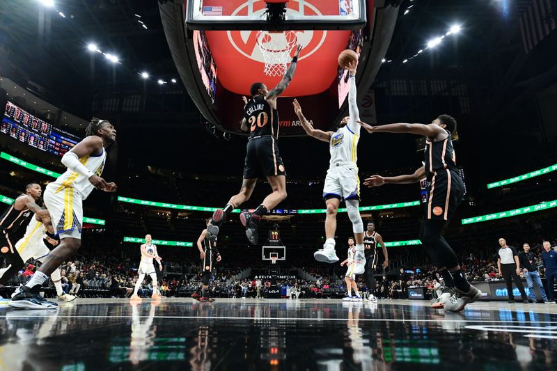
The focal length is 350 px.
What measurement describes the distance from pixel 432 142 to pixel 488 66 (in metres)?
20.8

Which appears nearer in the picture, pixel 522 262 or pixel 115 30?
pixel 522 262

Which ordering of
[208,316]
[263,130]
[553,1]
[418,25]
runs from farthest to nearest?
1. [418,25]
2. [553,1]
3. [263,130]
4. [208,316]

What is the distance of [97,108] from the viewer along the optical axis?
2269cm

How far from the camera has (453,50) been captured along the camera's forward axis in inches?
717

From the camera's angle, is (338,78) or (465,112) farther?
(465,112)

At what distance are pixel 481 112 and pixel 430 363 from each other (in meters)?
25.7

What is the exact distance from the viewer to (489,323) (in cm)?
227

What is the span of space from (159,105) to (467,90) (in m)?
20.0

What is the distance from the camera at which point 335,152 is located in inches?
188

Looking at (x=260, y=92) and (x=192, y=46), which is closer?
(x=260, y=92)

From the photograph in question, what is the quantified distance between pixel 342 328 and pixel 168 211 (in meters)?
29.7

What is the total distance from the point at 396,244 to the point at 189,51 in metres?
25.7

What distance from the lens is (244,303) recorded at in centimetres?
736

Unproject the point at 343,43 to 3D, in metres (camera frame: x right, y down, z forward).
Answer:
(1.39, -3.04, 7.40)

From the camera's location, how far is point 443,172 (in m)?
3.59

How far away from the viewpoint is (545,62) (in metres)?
18.3

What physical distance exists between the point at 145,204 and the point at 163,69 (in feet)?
42.0

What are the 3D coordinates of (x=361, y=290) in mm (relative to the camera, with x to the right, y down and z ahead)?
(3974, 5063, 16656)

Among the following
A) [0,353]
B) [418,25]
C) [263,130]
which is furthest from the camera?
[418,25]

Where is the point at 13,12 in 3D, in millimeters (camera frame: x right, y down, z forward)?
(-10934, -7126, 14273)

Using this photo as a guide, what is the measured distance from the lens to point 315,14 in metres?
4.69

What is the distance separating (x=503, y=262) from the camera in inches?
334
